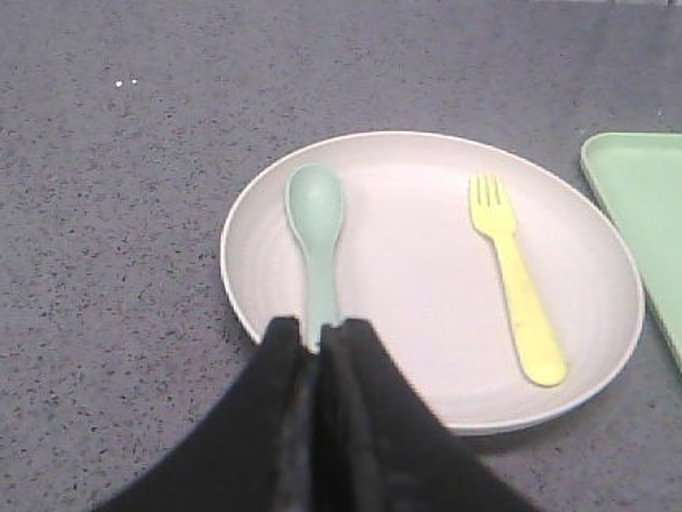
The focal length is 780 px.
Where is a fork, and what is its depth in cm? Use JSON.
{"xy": [538, 346], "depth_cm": 39.9}
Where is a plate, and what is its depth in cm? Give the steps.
Location: (417, 274)
Opposite edges: (249, 184), (627, 359)
Span in the image = sqrt((627 - 249)^2 + (359 - 184)^2) = 417 px
Real span: about 22.3 cm
Distance from the camera = focal length * real span / span in the image = 780 * 22.3 / 417 = 41.7 cm
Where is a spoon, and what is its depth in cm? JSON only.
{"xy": [314, 199], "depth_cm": 46.8}
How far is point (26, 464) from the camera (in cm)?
34.4
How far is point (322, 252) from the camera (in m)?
0.442
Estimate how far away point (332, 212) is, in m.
0.464
